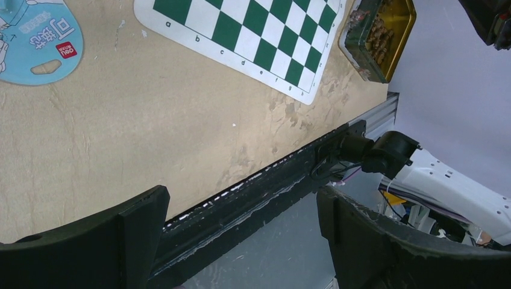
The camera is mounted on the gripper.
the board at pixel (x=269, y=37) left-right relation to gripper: right
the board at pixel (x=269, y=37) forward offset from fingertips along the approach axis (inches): 11.5
